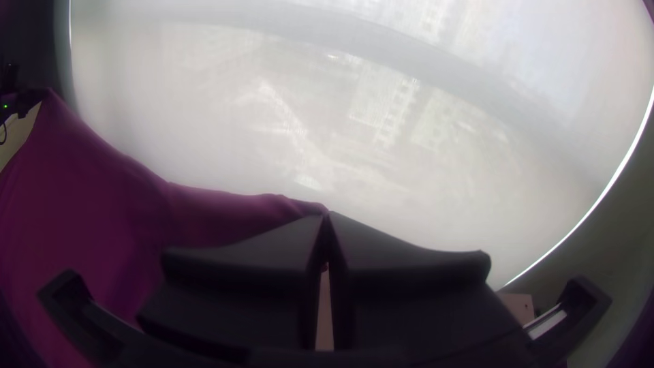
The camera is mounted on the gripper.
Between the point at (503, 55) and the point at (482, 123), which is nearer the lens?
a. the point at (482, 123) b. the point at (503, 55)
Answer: b. the point at (503, 55)
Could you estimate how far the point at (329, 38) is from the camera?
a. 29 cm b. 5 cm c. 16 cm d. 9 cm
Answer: a. 29 cm
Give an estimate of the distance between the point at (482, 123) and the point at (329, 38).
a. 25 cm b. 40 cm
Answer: a. 25 cm
